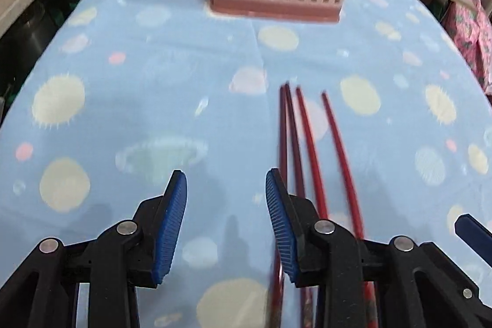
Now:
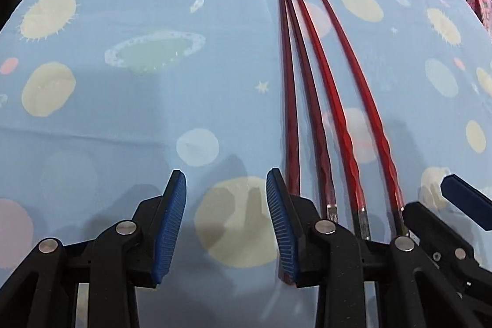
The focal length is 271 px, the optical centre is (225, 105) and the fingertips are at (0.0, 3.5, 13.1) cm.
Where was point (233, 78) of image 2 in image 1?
[232, 189]
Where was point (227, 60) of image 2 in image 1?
[227, 170]
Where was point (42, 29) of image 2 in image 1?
[54, 115]
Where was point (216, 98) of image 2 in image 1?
[217, 209]
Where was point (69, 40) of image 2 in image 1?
[80, 135]
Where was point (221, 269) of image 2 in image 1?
out of view
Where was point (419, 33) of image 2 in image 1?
[414, 119]
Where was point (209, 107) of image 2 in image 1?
[210, 217]
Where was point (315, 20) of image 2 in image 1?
[312, 121]
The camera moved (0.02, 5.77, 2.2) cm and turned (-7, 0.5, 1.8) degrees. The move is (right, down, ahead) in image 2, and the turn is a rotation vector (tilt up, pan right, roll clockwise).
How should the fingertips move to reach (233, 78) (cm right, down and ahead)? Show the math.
In image 1: (232, 189)
Lens distortion: small
Corrected for the turn = (232, 189) rotated by (7, -0.5, -1.8) degrees = (232, 154)
Parallax in y = 154 − 78 = 76 px
Pixels from centre = 154 − 105 = 49 px
Depth = (focal length × move down − pixels from centre × move ahead) ÷ parallax = (271 × 5.77 − 49 × 2.2) ÷ 76 = (1563.67 − 107.8) ÷ 76 = 1455.87 ÷ 76 = 19.2 cm
Right of the camera = (x − centre x) × depth ÷ focal length = (233 − 225) × 19.2 ÷ 271 = 0.6 cm
Down from the camera = (y − centre y) × depth ÷ focal length = (78 − 105) × 19.2 ÷ 271 = -1.9 cm
Offset = (right, down, depth) − fingertips = (0.6, -1.9, 19.2) − (0.0, 3.5, 13.1) = (0.6, -5.4, 6.1) cm
Would the fingertips close on that exact spot? no
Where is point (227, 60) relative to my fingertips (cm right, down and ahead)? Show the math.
In image 1: (227, 170)
Lens distortion: small
Corrected for the turn = (227, 170) rotated by (7, -0.5, -1.8) degrees = (226, 136)
Parallax in y = 136 − 60 = 76 px
Pixels from centre = 136 − 105 = 31 px
Depth = (focal length × move down − pixels from centre × move ahead) ÷ parallax = (271 × 5.77 − 31 × 2.2) ÷ 76 = (1563.67 − 68.2) ÷ 76 = 1495.47 ÷ 76 = 19.7 cm
Right of the camera = (x − centre x) × depth ÷ focal length = (227 − 225) × 19.7 ÷ 271 = 0.1 cm
Down from the camera = (y − centre y) × depth ÷ focal length = (60 − 105) × 19.7 ÷ 271 = -3.3 cm
Offset = (right, down, depth) − fingertips = (0.1, -3.3, 19.7) − (0.0, 3.5, 13.1) = (0.1, -6.8, 6.6) cm
Would the fingertips close on that exact spot? no
